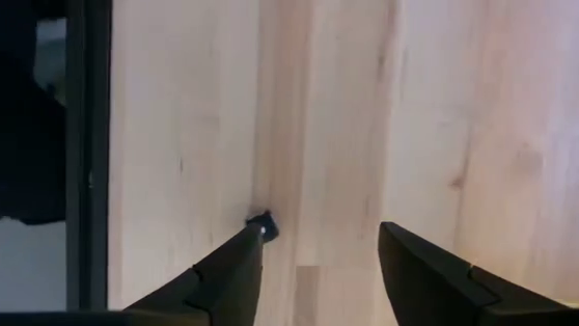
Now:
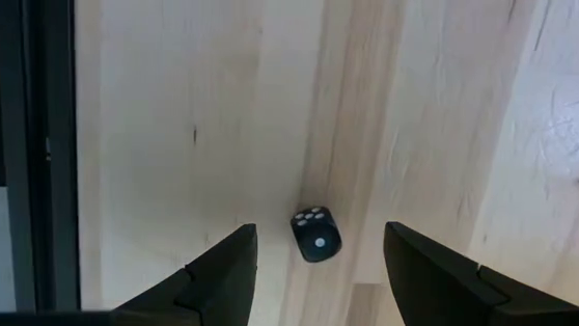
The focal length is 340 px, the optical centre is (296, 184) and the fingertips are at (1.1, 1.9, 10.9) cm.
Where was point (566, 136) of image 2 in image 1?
[437, 150]
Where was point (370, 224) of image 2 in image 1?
[303, 220]
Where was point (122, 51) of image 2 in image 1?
[138, 114]
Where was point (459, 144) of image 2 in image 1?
[359, 159]
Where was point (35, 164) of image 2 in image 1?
[83, 191]
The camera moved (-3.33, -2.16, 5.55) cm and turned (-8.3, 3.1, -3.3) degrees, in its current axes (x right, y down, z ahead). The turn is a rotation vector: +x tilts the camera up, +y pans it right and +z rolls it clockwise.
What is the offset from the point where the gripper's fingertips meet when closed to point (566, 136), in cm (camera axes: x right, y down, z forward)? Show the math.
Same point in image 1: (437, 150)
Lens distortion: small
Corrected for the turn = (437, 150) rotated by (8.3, -3.1, 3.3) degrees = (422, 108)
Parallax in x = 422 - 566 = -144 px
Pixels from centre = 422 - 296 = 126 px
Depth = (focal length × move right - pixels from centre × move ahead) / parallax = (340 × (-3.33) - 126 × 5.55) / (-144) = (-1132.2 - 699.3) / (-144) = -1831.5 / (-144) = 12.7 cm
Right of the camera = (x - centre x) × depth / focal length = (566 - 296) × 12.7 / 340 = 10.1 cm
Down from the camera = (y - centre y) × depth / focal length = (136 - 184) × 12.7 / 340 = -1.8 cm
Offset = (right, down, depth) - fingertips = (10.1, -1.8, 12.7) - (1.1, 1.9, 10.9) = (9.0, -3.7, 1.8) cm
Is that point where the fingertips would close? no
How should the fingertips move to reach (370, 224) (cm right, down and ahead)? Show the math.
Same point in image 1: (303, 220)
Lens distortion: small
Corrected for the turn = (303, 220) rotated by (8.3, -3.1, 3.3) degrees = (284, 170)
Parallax in x = 284 - 370 = -86 px
Pixels from centre = 284 - 296 = -12 px
Depth = (focal length × move right - pixels from centre × move ahead) / parallax = (340 × (-3.33) - (-12) × 5.55) / (-86) = (-1132.2 - (-66.6)) / (-86) = -1065.6 / (-86) = 12.4 cm
Right of the camera = (x - centre x) × depth / focal length = (370 - 296) × 12.4 / 340 = 2.7 cm
Down from the camera = (y - centre y) × depth / focal length = (224 - 184) × 12.4 / 340 = 1.5 cm
Offset = (right, down, depth) - fingertips = (2.7, 1.5, 12.4) - (1.1, 1.9, 10.9) = (1.6, -0.4, 1.5) cm
Is that point where the fingertips would close? maybe
